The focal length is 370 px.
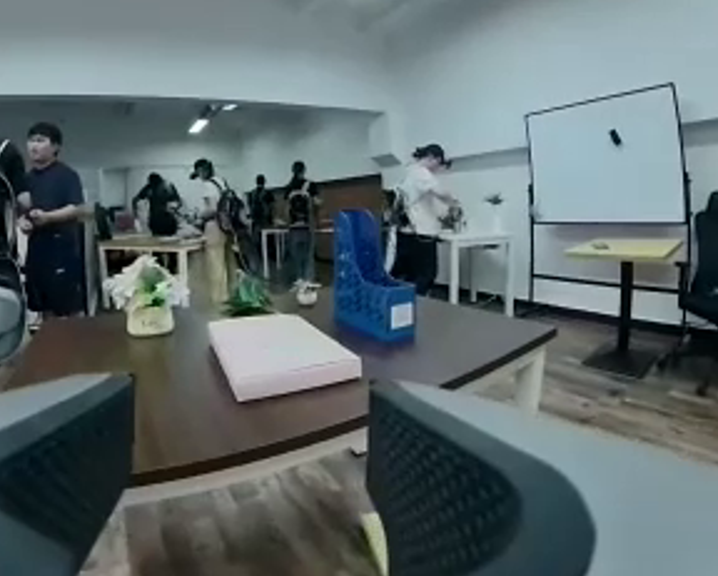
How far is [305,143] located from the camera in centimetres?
542.3

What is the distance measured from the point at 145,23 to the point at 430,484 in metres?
3.817

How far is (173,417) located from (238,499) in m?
1.014

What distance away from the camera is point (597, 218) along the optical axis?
8.743ft

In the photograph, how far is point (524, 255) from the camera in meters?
3.321

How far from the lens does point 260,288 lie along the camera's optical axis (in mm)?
1162

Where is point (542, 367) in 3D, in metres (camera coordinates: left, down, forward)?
(-0.469, 0.211, 0.992)

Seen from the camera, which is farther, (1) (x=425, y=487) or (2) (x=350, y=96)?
(2) (x=350, y=96)

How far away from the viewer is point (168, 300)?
854 mm

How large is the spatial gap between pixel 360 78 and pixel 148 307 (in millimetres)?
3893

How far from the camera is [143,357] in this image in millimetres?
746

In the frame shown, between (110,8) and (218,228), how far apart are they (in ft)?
7.580

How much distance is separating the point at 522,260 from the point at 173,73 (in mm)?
3532

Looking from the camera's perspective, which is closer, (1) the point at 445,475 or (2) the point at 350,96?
(1) the point at 445,475

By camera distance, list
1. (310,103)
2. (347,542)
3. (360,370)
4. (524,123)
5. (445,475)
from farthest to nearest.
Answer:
(310,103)
(524,123)
(347,542)
(360,370)
(445,475)

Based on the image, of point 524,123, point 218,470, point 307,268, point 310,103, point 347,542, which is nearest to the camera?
point 218,470

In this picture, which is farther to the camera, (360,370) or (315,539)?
(315,539)

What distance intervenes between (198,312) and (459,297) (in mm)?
3272

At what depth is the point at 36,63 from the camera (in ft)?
6.463

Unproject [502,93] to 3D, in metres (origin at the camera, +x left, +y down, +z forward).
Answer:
(-1.352, -1.632, 3.100)

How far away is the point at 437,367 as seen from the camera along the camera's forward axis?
778mm

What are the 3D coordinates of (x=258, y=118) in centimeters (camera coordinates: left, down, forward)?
(146.7, -258.1, 520.7)

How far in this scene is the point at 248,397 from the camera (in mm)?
621
